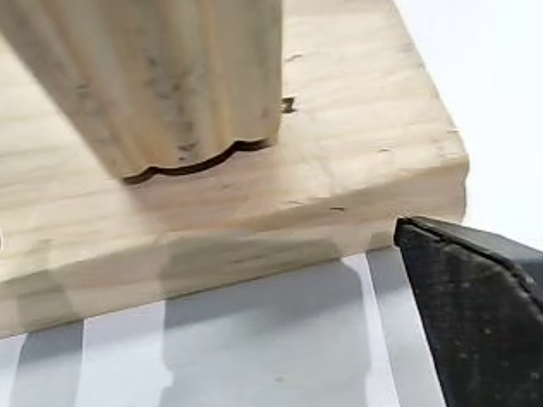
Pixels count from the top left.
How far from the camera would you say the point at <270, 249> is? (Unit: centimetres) 11.3 cm
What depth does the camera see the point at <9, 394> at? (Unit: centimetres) 11.7 cm
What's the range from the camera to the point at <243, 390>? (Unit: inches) 4.4 in
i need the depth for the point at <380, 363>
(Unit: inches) 4.4 in
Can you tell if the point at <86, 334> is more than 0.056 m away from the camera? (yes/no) yes
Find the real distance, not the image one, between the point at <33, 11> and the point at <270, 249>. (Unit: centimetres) 6.7 cm
